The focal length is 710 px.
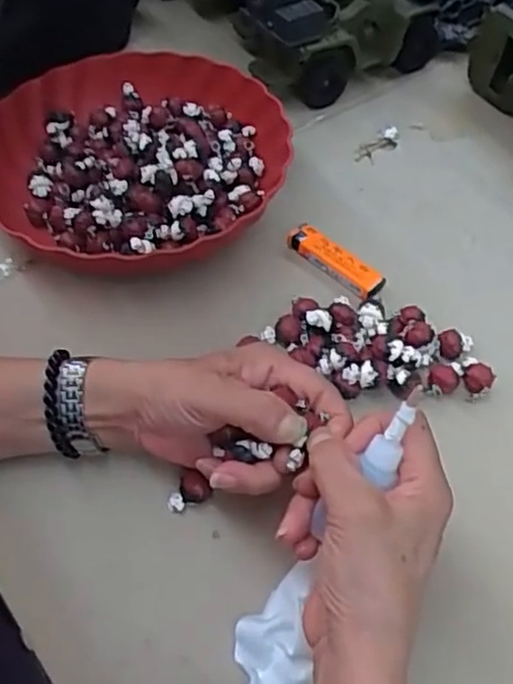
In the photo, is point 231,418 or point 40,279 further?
point 40,279

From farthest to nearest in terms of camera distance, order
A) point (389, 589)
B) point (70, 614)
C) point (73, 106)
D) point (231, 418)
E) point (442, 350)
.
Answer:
1. point (73, 106)
2. point (442, 350)
3. point (70, 614)
4. point (231, 418)
5. point (389, 589)

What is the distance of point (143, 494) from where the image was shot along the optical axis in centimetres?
44.0

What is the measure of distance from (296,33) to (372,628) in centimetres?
46.1

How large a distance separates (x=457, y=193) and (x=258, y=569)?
1.166 ft

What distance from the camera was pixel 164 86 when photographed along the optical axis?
2.020 ft

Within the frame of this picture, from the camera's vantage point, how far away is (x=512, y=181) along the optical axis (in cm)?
60.1

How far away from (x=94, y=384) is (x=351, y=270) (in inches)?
8.41

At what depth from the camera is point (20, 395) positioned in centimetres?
42.3

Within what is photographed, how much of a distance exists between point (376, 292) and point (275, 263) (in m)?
0.08

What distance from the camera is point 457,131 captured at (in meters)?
0.63

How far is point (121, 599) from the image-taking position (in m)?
0.41

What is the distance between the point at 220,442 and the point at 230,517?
59mm

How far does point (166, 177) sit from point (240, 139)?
0.322ft

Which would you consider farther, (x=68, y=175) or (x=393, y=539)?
(x=68, y=175)

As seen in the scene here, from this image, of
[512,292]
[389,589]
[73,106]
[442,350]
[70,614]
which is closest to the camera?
[389,589]

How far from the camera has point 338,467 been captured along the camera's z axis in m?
0.33

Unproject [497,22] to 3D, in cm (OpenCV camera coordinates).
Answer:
(21.3, -28.3, 61.4)

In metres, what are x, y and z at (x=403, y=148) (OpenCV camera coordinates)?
(0.131, -0.171, 0.620)

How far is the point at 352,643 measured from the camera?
31.1 cm

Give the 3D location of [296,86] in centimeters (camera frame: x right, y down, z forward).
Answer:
(3.6, -23.1, 63.6)

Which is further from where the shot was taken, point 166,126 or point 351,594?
point 166,126

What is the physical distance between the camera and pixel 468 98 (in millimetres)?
655
